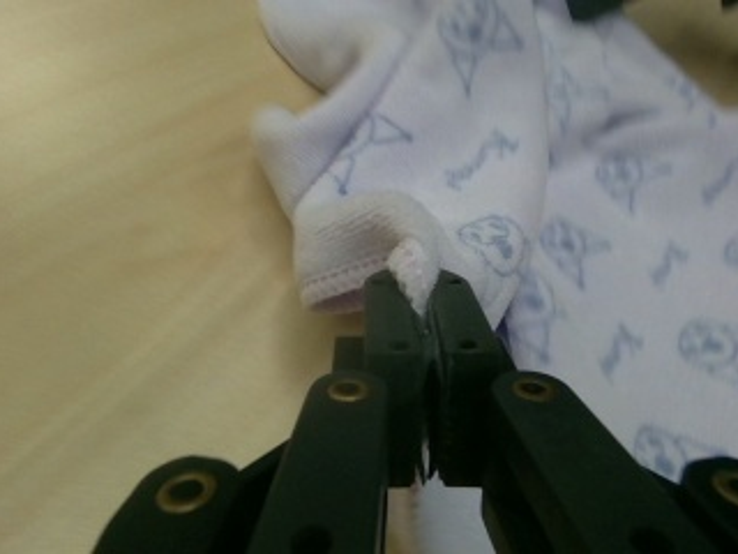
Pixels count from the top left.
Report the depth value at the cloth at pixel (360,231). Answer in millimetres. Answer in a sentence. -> The cloth at pixel (360,231) has a depth from the camera of 123 mm.
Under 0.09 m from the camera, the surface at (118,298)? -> No
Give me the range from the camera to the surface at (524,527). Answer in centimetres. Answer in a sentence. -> From the viewpoint of this photo, the surface at (524,527) is 6.5 cm away.
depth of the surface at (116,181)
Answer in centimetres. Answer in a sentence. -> From the viewpoint of this photo, the surface at (116,181) is 16.2 cm away.
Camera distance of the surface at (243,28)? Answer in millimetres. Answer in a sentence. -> The distance from the camera to the surface at (243,28) is 219 mm.
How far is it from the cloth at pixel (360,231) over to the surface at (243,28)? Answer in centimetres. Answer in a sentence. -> The Euclidean distance from the cloth at pixel (360,231) to the surface at (243,28) measures 14.7 cm.
